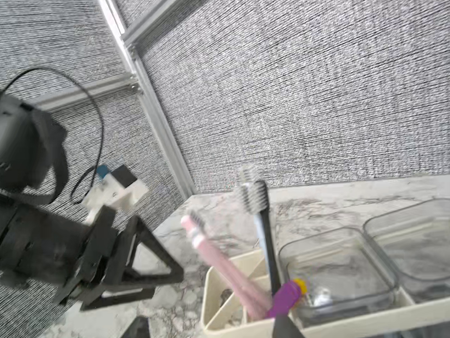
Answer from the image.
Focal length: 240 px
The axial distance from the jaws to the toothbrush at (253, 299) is 2.6 inches.
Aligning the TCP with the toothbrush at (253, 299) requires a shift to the right.
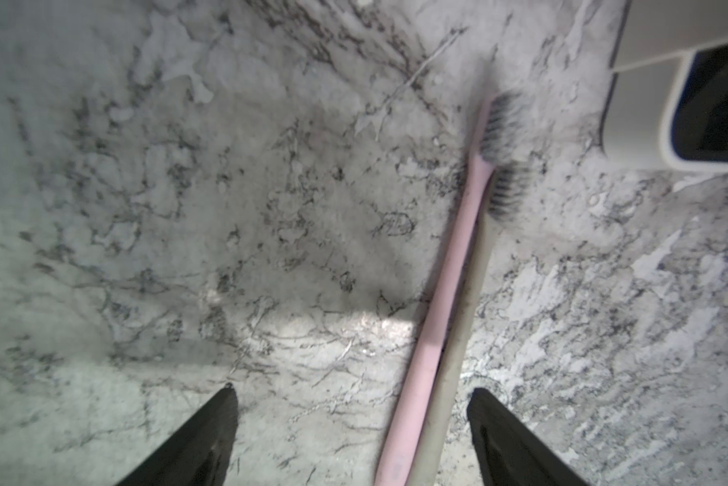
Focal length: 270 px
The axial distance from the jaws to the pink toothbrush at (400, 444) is 0.4 inches.
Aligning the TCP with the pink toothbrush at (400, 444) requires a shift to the right.
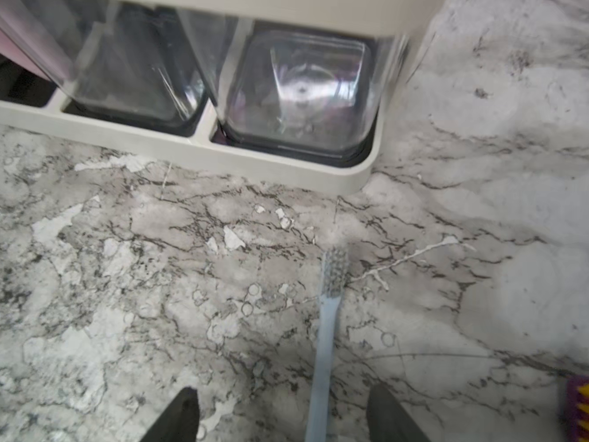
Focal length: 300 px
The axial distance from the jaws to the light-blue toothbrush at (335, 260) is 2.1 inches.
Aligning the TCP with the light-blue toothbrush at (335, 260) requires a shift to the right.
